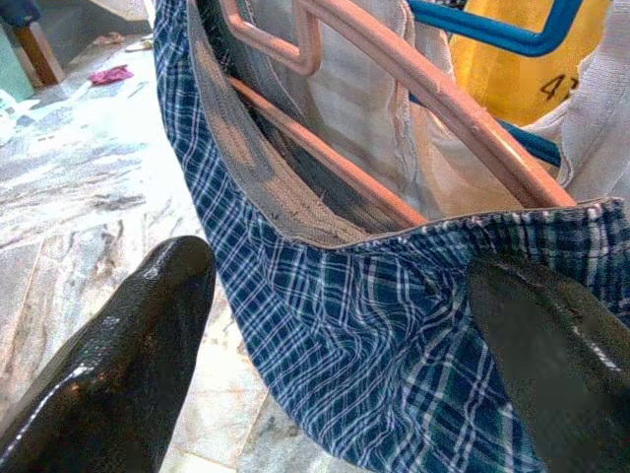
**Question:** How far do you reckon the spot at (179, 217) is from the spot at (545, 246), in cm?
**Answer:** 120.3 centimeters.

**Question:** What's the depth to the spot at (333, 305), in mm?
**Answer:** 190 millimeters.

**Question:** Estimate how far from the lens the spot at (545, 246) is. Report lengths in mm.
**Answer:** 86 millimeters.

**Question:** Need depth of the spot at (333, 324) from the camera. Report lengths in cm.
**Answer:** 20.2 centimeters.

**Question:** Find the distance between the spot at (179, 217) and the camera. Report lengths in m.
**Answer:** 1.193 meters.

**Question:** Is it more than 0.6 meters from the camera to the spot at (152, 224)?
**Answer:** Yes.

